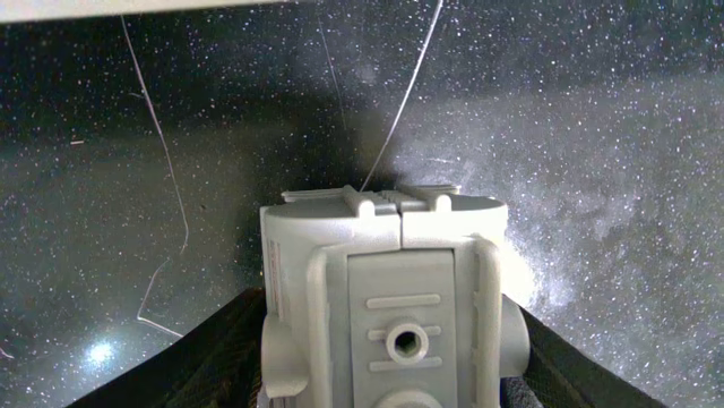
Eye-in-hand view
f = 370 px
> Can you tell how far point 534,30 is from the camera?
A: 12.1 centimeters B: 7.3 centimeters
A
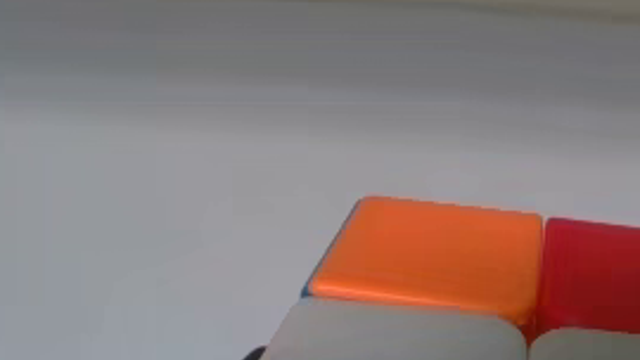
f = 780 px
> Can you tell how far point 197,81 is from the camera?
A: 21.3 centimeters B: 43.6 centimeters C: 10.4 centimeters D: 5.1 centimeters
A
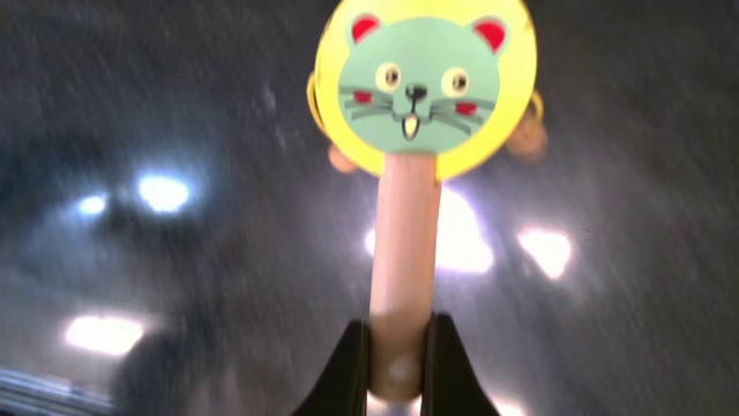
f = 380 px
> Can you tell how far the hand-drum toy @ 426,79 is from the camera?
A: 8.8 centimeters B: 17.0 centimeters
A
